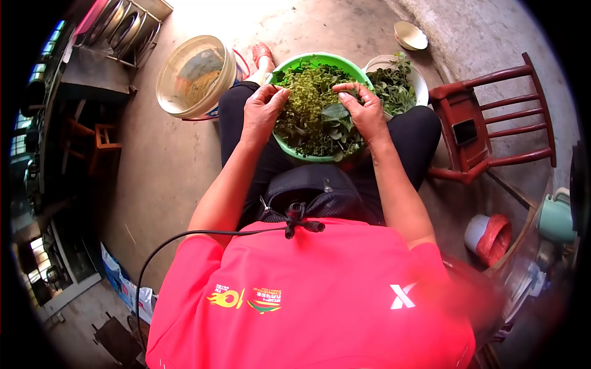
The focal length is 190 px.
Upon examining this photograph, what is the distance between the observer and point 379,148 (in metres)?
0.311

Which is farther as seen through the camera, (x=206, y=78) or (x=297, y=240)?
(x=206, y=78)

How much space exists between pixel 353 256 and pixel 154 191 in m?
1.099

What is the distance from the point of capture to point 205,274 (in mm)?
195

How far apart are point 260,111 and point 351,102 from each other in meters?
0.165

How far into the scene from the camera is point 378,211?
0.370m

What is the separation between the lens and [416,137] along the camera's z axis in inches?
13.00

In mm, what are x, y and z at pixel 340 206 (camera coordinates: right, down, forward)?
(68, 29, 290)

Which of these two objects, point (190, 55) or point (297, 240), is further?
point (190, 55)

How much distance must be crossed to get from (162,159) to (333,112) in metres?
0.950

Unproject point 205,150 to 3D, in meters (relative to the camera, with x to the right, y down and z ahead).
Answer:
(-0.464, -0.191, 0.859)

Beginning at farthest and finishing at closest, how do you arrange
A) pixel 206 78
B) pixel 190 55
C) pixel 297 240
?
pixel 206 78 > pixel 190 55 > pixel 297 240

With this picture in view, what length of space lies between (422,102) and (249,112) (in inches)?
24.19

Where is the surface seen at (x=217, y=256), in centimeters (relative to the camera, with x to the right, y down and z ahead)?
(-11.3, 9.7, 23.8)

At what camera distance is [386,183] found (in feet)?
1.064

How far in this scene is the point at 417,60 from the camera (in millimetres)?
676

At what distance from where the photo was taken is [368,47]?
2.266 ft

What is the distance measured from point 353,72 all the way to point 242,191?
477mm

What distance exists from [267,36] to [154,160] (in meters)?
0.901

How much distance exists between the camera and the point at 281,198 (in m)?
0.326

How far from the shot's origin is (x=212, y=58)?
1.932ft

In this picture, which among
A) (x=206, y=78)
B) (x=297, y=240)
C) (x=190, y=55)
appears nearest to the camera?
(x=297, y=240)
